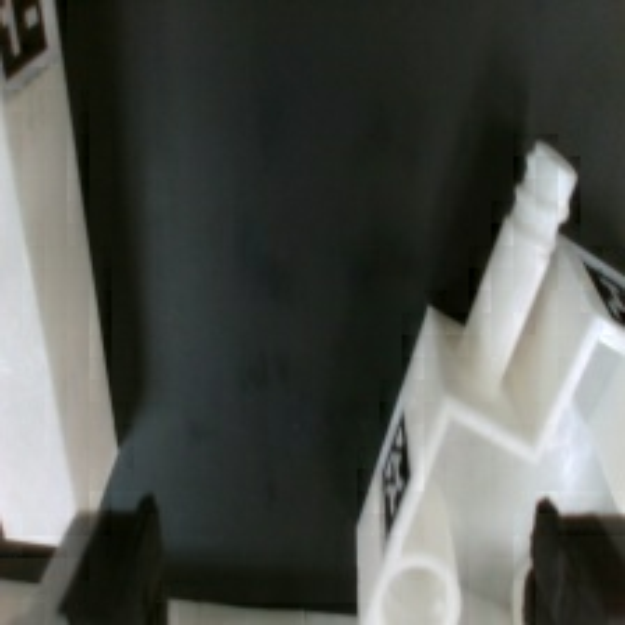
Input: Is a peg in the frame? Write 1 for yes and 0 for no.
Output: 1
